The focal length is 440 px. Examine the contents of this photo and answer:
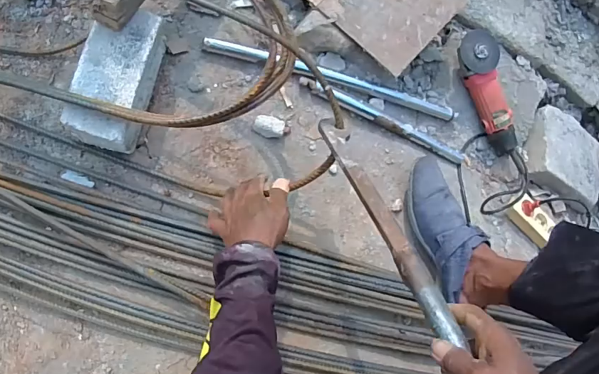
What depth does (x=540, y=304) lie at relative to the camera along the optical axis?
20.03 inches

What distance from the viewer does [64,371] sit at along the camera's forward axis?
1.853ft

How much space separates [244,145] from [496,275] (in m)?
0.45

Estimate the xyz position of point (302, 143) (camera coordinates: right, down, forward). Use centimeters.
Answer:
(0.5, -7.2, 72.7)

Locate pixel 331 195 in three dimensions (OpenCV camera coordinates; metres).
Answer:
(0.052, 0.014, 0.724)

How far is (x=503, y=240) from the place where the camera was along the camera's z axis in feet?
2.76

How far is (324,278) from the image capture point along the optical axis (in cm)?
67.8

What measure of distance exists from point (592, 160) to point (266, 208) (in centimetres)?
92.7

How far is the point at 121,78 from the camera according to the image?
544mm

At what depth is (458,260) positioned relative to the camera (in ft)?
2.21

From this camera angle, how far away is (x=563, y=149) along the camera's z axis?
902mm

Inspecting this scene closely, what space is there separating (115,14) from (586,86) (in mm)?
1066

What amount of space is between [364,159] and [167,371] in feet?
1.59

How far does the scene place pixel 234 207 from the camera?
54.8 cm

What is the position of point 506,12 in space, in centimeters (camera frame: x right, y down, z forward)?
(44.7, -39.4, 83.3)

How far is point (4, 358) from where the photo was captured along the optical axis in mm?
546
